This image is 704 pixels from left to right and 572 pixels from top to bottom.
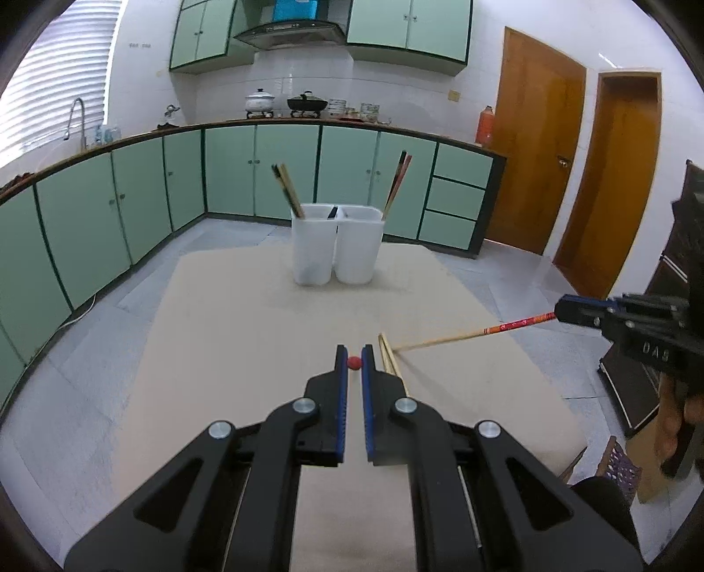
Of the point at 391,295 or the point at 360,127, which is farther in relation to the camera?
the point at 360,127

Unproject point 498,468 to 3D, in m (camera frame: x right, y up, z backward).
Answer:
(0.038, -0.047, -0.051)

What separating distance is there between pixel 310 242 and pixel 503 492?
39.6 cm

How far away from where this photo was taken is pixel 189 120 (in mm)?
1859

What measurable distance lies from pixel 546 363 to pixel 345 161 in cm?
163.0

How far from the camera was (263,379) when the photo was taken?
0.289m

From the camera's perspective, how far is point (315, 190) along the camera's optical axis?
1.732 m

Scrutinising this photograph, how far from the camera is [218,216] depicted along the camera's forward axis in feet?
6.370

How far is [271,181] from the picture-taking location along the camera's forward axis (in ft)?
5.677

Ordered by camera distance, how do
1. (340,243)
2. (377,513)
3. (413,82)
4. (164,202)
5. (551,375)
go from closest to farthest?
(377,513) → (340,243) → (551,375) → (164,202) → (413,82)

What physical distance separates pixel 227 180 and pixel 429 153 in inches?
56.87

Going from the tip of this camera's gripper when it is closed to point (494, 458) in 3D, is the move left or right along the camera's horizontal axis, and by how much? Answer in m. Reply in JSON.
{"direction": "right", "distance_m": 0.037}

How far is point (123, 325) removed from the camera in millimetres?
895

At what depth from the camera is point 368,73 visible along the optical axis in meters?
1.644

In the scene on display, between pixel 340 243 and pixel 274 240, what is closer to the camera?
pixel 340 243

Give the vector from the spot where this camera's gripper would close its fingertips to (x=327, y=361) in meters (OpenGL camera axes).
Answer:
(-0.033, -0.056, -0.196)

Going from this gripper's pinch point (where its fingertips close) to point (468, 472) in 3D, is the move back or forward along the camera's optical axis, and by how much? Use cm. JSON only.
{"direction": "back", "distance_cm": 7.0}

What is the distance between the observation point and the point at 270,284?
0.446m

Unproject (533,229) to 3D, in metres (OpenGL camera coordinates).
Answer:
(1.704, 0.561, -2.123)

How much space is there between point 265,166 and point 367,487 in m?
1.902

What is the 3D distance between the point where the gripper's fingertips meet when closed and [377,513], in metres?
0.173

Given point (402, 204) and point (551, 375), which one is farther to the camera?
point (402, 204)

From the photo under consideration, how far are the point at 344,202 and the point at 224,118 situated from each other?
5.041 ft

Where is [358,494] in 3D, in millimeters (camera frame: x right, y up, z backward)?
(4, -188, -194)

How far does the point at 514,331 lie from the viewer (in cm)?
121.6

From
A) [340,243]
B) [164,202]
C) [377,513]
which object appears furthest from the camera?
[164,202]

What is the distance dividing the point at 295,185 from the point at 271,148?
0.321 metres
